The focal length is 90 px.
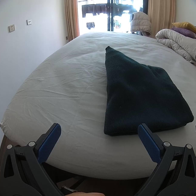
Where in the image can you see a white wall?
(11, 60)

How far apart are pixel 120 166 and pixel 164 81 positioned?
30.9 cm

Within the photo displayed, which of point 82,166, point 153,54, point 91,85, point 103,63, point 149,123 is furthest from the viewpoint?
point 153,54

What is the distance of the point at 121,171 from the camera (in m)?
0.126

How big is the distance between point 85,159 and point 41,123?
0.131 meters

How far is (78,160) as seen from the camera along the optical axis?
0.469ft

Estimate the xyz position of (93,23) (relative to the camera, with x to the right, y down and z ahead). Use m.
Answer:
(-0.190, -2.808, 2.701)

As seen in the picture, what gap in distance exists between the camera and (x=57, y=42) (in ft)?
5.039

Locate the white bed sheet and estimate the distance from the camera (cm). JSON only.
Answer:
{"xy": [66, 93], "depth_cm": 25.0}

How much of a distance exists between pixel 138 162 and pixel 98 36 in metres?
1.042

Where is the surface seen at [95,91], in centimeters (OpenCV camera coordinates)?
(-0.6, -1.8, 25.5)

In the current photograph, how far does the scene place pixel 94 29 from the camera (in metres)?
2.870

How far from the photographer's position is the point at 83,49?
0.490m

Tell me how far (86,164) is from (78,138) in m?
0.057

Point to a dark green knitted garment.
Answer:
[138,96]

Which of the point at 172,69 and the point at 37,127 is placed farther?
the point at 172,69

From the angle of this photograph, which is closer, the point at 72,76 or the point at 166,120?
the point at 166,120

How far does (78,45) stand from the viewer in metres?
0.566

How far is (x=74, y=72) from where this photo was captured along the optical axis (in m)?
0.321

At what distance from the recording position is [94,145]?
0.163 metres
